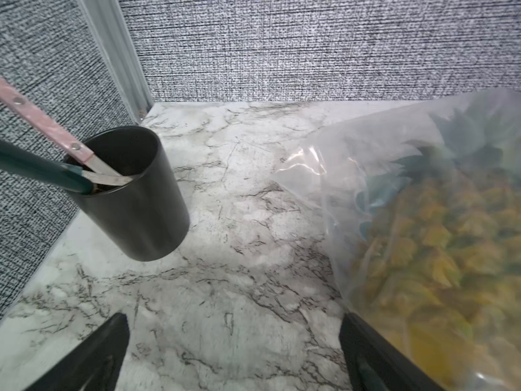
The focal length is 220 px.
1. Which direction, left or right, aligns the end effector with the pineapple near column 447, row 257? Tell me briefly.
Right, no doubt.
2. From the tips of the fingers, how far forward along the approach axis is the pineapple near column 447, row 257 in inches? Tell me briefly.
Roughly 0.9 inches.
